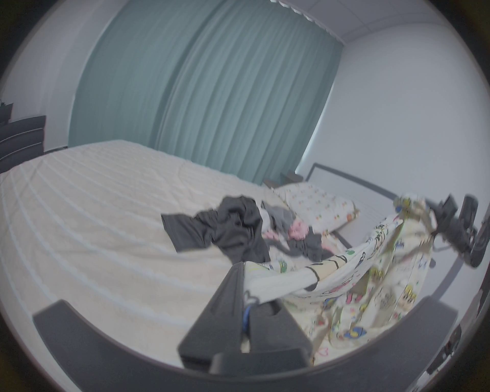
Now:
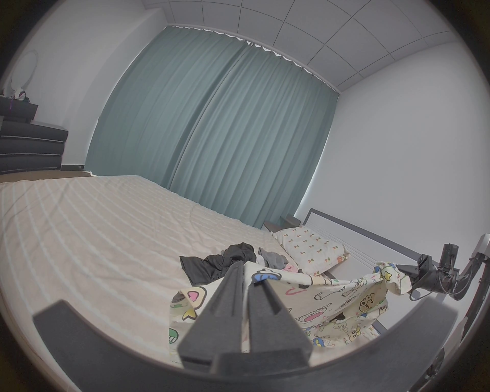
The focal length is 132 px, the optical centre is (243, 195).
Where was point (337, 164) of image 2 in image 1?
[343, 117]
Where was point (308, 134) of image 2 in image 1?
[310, 83]
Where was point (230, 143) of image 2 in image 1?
[222, 92]
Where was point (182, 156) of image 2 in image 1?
[167, 112]
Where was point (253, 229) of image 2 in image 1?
[252, 185]
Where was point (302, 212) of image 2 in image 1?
[304, 167]
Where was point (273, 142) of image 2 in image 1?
[271, 90]
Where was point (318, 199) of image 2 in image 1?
[322, 152]
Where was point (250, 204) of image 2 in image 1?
[248, 159]
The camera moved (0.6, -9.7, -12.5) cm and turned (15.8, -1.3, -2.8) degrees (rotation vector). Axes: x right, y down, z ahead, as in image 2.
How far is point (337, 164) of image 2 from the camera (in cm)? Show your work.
Match in image 1: (343, 117)
Lens distortion: too large to triangulate
Depth: about 132.6 cm
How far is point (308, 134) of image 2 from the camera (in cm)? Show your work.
Match in image 1: (310, 83)
Lens distortion: too large to triangulate
Depth: about 163.9 cm
